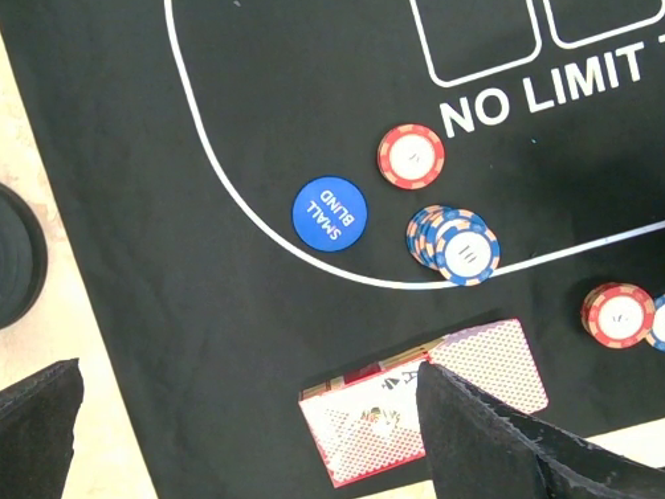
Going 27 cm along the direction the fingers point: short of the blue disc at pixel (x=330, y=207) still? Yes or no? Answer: no
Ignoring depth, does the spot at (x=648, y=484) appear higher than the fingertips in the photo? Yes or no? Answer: no
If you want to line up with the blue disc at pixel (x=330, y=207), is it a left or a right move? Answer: right
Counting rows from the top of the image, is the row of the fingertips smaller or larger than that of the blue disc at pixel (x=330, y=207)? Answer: larger
